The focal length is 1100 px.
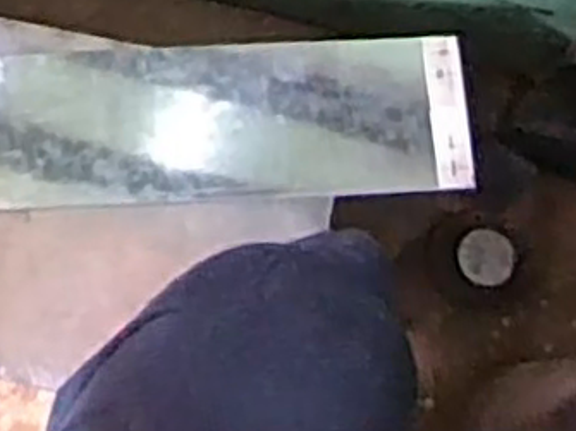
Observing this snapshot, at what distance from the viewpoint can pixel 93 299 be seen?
0.73 metres

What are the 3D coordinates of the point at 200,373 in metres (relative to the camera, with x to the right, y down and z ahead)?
(-0.037, 0.065, 0.463)

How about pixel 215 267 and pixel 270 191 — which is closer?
pixel 215 267

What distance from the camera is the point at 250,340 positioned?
1.520 feet

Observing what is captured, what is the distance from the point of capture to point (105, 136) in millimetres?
740

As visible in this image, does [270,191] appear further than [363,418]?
Yes

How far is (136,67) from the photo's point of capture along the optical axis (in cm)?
74.9

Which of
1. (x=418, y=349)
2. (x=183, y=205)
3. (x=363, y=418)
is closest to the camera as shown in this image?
(x=363, y=418)

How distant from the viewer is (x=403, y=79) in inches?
30.32

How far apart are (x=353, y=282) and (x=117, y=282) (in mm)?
305

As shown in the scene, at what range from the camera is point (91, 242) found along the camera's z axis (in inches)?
28.97

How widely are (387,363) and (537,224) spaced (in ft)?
1.80

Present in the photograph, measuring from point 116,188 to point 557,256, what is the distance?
428 mm

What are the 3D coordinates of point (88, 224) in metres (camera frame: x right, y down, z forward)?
(-0.134, 0.006, 0.736)

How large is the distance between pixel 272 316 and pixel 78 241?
0.30 meters

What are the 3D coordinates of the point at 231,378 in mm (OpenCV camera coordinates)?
(-24, 67, 462)

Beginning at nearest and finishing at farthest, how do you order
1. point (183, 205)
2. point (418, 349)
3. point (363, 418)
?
1. point (363, 418)
2. point (183, 205)
3. point (418, 349)

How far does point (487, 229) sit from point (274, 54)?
280mm

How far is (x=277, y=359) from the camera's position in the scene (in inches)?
18.21

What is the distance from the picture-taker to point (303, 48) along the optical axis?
30.23 inches

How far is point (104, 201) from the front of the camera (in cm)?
73.7

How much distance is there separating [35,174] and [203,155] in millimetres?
115
